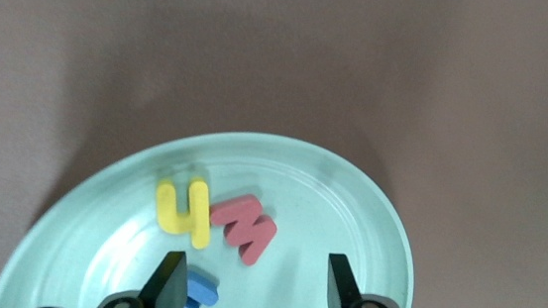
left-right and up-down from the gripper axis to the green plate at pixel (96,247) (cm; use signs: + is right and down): [-7, -1]
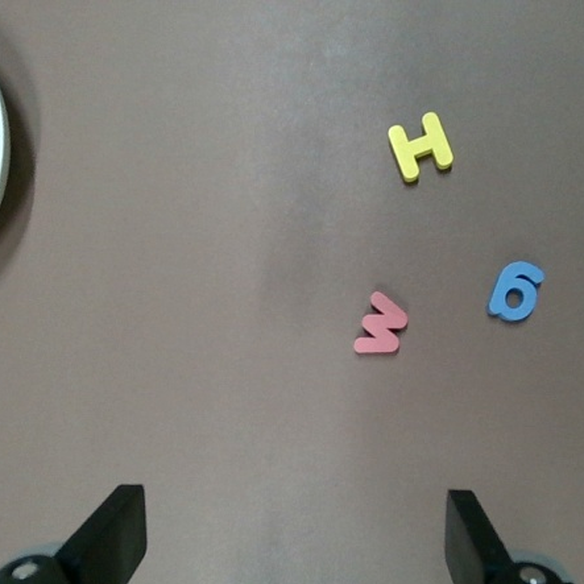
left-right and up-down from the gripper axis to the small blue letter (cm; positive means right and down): [+12, -8]
